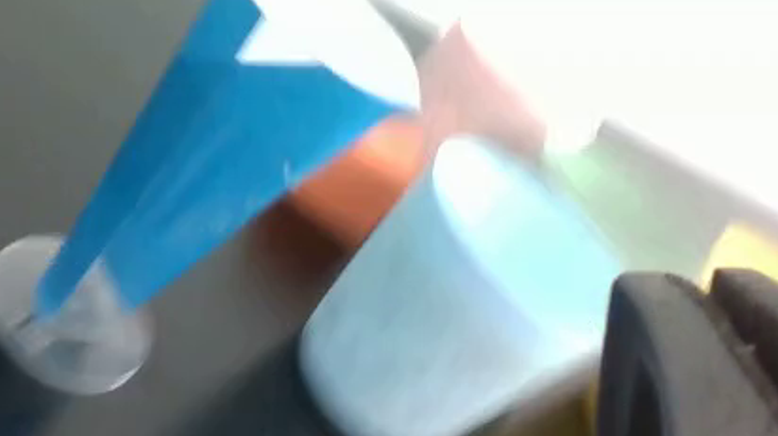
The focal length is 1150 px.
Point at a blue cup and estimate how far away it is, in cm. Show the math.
Position in the image: (456, 297)
Edge pixels: (367, 245), (543, 388)
Size in the image = √((543 − 367)² + (388 − 245)²) = 227 px
True size ≈ 7.0 cm
Distance = focal length × true size / size in the image = 1150 × 7.0 / 227 = 35.5 cm
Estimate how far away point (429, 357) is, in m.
0.353
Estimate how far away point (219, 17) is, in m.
0.265
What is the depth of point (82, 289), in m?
0.319
